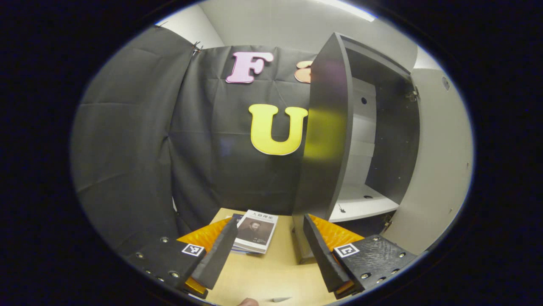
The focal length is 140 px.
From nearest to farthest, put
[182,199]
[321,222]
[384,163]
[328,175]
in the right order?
1. [321,222]
2. [328,175]
3. [384,163]
4. [182,199]

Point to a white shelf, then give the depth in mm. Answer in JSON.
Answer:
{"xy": [361, 204], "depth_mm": 376}

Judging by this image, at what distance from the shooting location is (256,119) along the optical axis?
29.37 inches

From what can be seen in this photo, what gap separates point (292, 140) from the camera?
763 mm

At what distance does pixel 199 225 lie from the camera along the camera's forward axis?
800 millimetres

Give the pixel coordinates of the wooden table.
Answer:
[263, 276]

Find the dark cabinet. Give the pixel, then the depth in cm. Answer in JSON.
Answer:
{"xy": [326, 127], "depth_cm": 37.0}

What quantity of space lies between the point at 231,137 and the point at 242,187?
341 millimetres

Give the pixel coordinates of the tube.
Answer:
(279, 299)

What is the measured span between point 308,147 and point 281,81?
538 mm

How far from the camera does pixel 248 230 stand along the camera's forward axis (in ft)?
1.674

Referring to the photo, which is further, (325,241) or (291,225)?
(291,225)

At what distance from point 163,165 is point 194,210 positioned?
0.409m

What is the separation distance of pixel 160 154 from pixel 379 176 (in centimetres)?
121.8

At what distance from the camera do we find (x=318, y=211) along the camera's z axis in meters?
0.353

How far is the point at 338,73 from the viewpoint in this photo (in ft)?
0.850

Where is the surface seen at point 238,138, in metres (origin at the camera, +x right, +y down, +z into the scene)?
(-0.180, -0.115, 0.752)

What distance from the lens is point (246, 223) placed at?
1.838 feet

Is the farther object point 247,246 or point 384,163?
point 384,163

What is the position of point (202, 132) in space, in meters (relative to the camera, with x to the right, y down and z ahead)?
(-0.398, -0.159, 0.722)

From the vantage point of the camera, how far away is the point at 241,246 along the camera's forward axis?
0.425m
